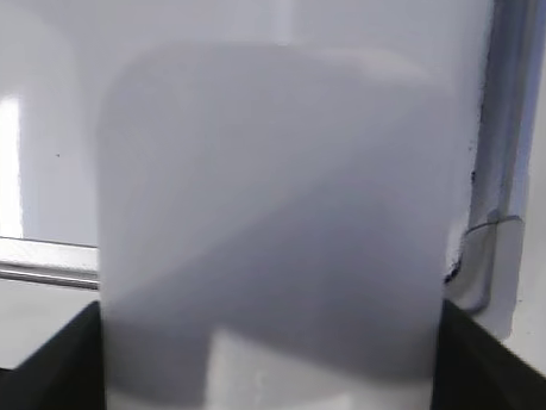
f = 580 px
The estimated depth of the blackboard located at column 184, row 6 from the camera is 9.0 in.
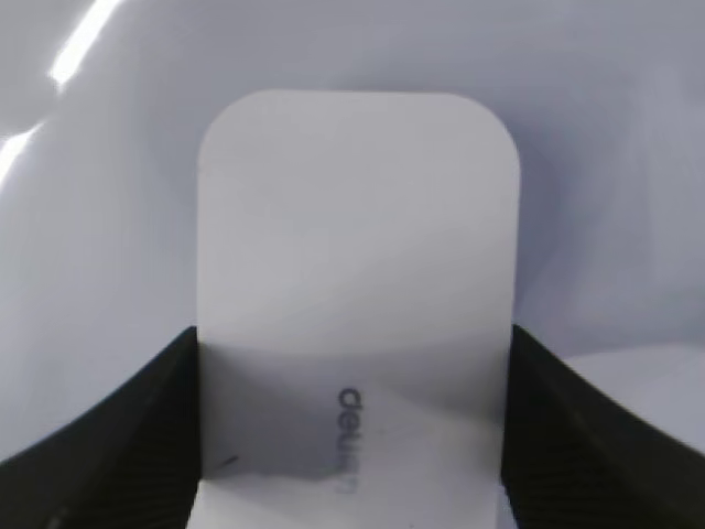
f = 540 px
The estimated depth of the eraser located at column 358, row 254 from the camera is 4.1 in.
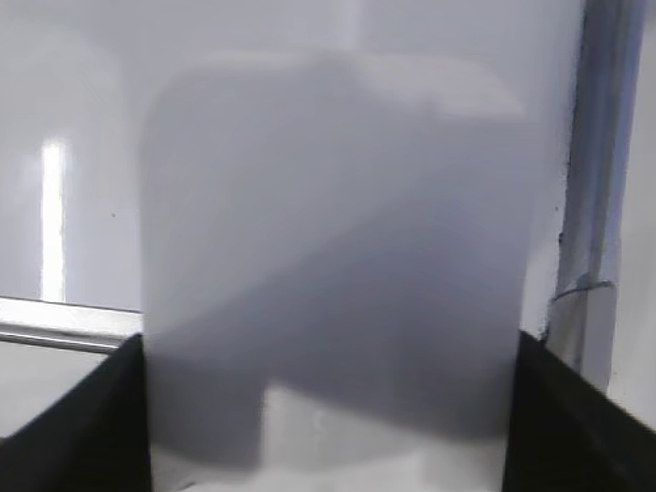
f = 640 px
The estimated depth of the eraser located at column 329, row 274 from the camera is 4.1 in.
